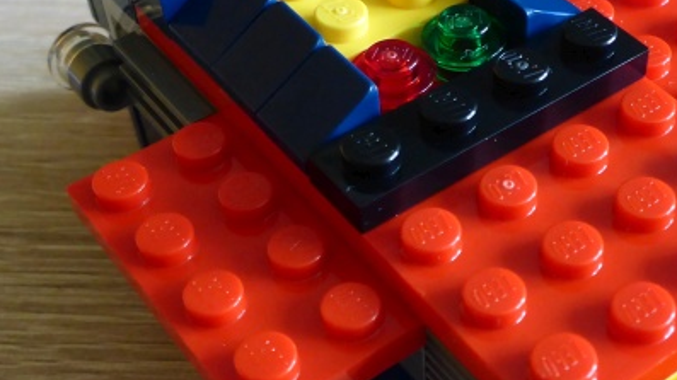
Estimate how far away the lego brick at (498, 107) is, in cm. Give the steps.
Endpoints: (328, 198), (627, 34)
Physical size ≈ 3.0 cm
Size in the image = √((627 − 328)² + (198 − 34)²) = 341 px
Focal length ≈ 1100 px
Distance = focal length × physical size ÷ size in the image = 1100 × 3.0 ÷ 341 = 9.7 cm
